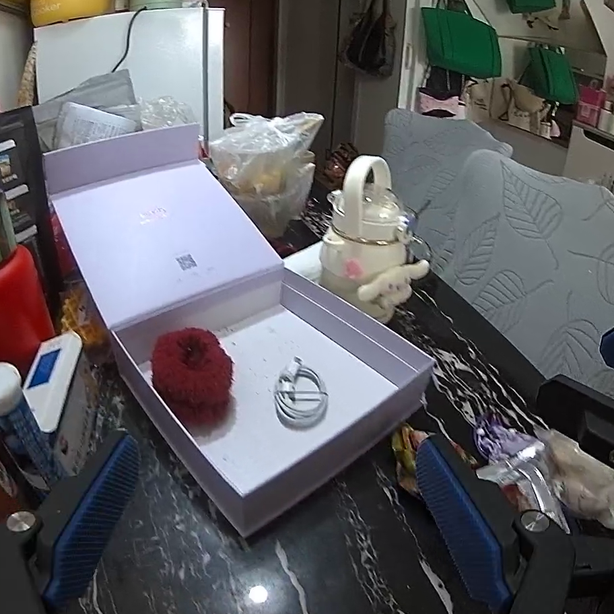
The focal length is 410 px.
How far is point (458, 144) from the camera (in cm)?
85.7
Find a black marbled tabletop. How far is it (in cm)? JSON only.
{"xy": [249, 596], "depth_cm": 23.9}
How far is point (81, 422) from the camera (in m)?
0.323
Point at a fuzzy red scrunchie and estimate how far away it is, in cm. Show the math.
Pixel: (192, 373)
Opposite edges: (152, 381), (233, 376)
Span in the image = sqrt((233 - 152)**2 + (381 - 376)**2) = 81 px
Real span ~ 7.1 cm
Depth = focal length * real span / span in the image = 410 * 7.1 / 81 = 35.9 cm
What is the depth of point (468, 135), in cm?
84.2
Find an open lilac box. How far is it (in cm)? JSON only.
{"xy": [384, 407], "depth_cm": 32.5}
